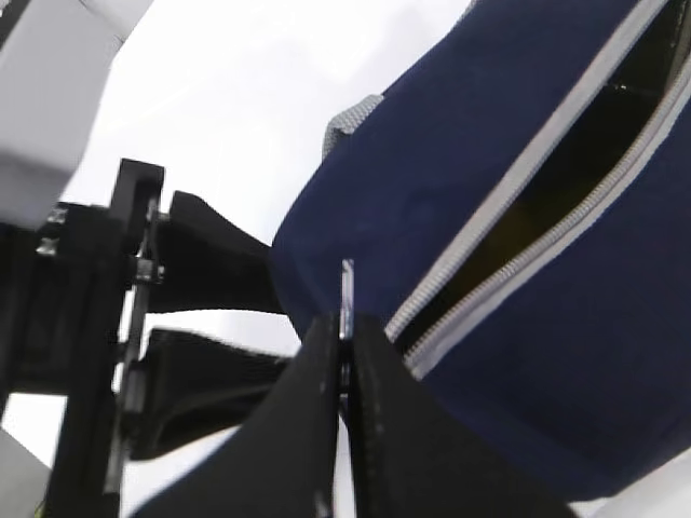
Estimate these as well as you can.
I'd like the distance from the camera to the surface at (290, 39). 0.570 meters
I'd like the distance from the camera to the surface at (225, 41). 0.609 meters
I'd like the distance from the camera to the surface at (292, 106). 0.529 meters
